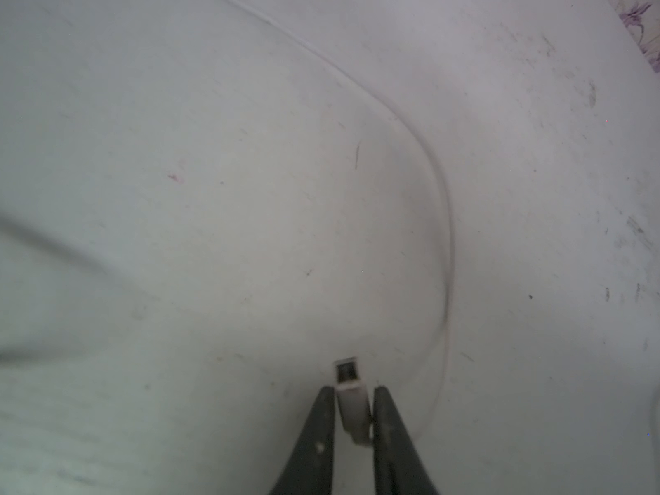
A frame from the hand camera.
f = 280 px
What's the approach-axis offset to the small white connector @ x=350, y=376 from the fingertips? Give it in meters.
0.007 m
